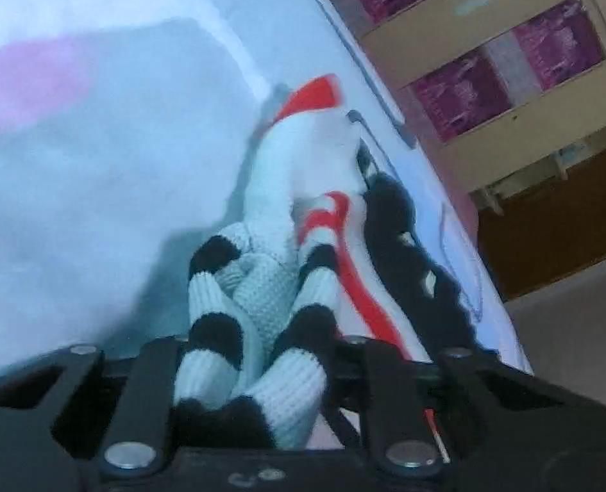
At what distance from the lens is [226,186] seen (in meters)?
0.167

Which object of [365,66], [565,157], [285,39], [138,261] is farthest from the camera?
[565,157]

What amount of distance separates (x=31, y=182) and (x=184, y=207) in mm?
53

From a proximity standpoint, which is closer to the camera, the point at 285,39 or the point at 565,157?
the point at 285,39

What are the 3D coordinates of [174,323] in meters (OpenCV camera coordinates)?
(-0.034, 0.021, 0.122)

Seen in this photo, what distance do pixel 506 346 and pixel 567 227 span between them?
9.670ft

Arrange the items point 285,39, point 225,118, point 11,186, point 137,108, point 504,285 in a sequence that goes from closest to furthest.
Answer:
point 11,186 < point 137,108 < point 225,118 < point 285,39 < point 504,285

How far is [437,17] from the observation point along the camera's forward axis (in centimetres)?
214.1

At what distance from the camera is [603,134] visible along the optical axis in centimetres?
254.2

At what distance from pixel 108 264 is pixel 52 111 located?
0.142ft

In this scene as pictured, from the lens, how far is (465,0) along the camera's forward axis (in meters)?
2.061

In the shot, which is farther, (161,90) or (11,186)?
(161,90)

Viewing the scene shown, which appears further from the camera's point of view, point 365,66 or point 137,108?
point 365,66

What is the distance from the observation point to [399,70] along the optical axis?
2.333 metres

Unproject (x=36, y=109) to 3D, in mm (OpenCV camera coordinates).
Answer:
(-68, -34, 104)

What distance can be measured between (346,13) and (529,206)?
176.3 centimetres

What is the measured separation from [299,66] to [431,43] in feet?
7.345

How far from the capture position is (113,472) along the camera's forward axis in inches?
2.34

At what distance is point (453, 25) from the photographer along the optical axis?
84.44 inches

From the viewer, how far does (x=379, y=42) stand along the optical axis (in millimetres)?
2270

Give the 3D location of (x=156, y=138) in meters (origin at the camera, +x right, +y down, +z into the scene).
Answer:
(-0.046, -0.034, 0.143)

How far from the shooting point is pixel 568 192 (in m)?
2.839

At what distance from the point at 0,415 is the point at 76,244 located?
4.9 centimetres
